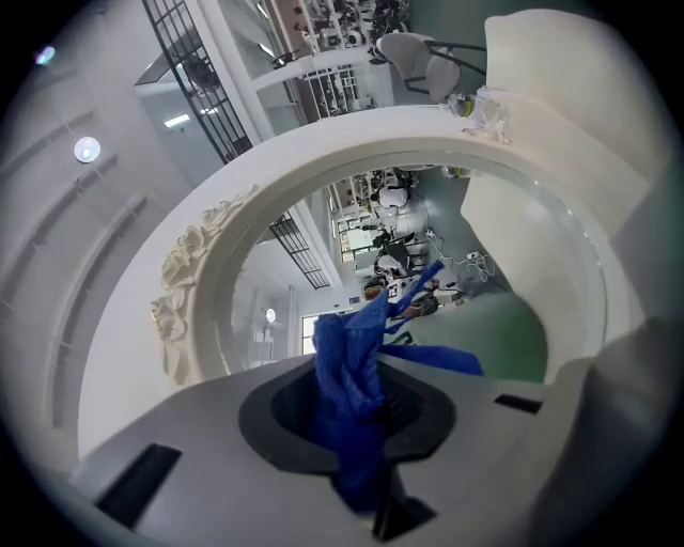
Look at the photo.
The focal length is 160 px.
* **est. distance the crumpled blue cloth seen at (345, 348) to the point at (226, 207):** 26.6 cm
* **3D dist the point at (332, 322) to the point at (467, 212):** 86.8 cm
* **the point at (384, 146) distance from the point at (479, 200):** 55.9 cm
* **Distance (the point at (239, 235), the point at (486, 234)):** 83.4 cm
